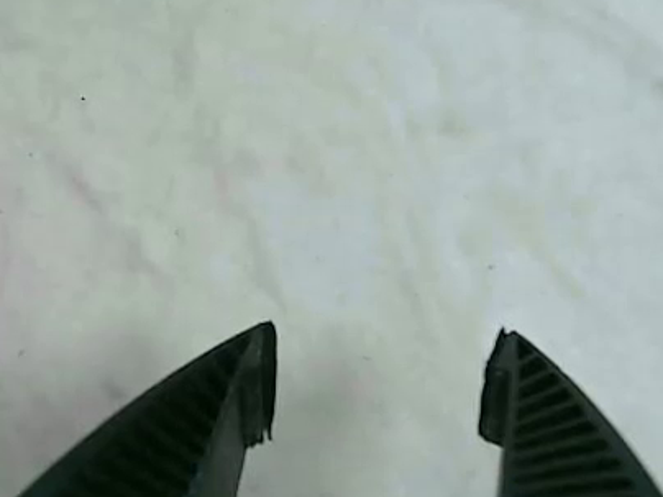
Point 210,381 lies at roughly 121 mm from the camera.
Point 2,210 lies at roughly 203 mm from the camera.
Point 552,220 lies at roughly 219 mm from the camera.
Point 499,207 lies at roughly 220 mm from the camera.
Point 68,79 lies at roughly 219 mm from the camera.
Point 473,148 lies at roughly 226 mm from the camera.
